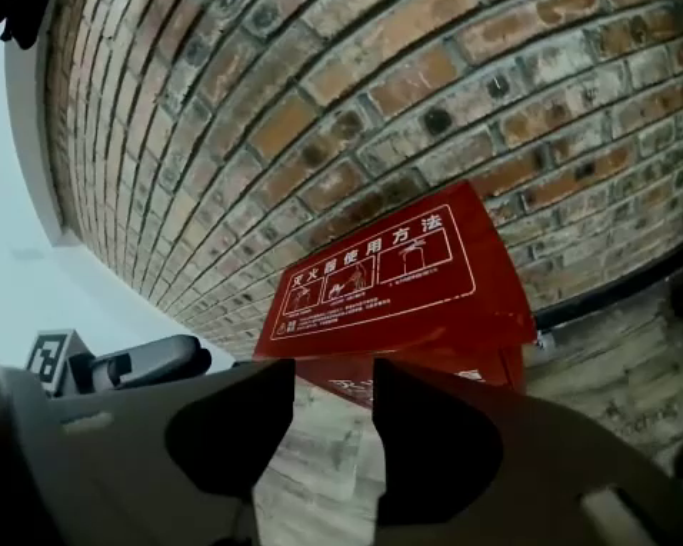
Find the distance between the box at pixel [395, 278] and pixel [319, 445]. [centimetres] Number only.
81.6

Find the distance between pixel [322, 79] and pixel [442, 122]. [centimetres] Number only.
15.7

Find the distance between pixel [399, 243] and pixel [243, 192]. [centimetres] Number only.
28.9

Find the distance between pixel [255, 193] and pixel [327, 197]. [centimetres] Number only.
13.5

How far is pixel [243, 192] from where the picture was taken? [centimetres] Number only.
35.4

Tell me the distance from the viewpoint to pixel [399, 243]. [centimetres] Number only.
25.4

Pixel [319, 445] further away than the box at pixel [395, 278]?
yes

